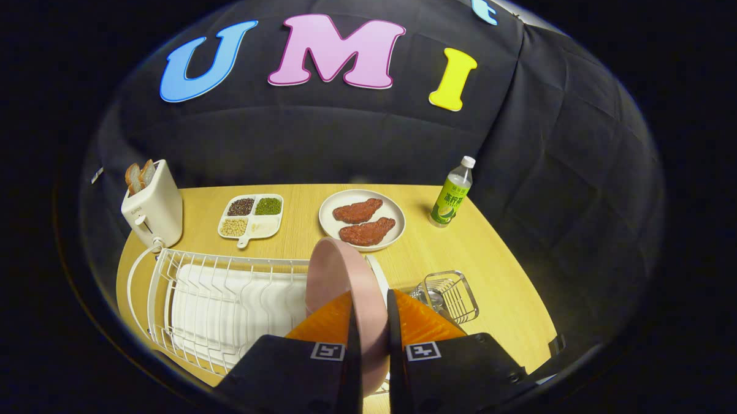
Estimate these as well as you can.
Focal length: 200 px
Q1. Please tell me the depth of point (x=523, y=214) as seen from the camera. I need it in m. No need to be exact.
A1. 0.72 m from the camera.

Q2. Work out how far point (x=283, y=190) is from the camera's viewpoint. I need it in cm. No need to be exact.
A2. It's 52 cm away.

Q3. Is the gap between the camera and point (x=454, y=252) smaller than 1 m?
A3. yes

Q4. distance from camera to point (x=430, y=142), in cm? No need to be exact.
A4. Somewhere near 67 cm.

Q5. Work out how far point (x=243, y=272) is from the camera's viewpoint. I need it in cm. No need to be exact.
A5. Roughly 29 cm.

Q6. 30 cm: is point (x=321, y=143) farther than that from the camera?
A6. yes

